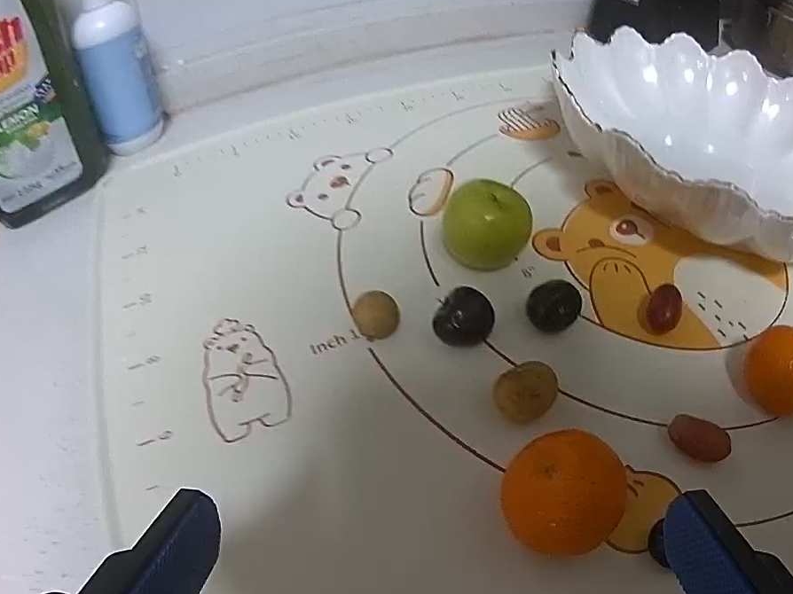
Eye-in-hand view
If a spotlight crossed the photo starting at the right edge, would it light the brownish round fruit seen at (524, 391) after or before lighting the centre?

Before

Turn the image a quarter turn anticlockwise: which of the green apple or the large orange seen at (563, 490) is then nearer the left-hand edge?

The green apple

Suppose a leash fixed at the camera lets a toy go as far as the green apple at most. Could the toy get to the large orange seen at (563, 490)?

Yes

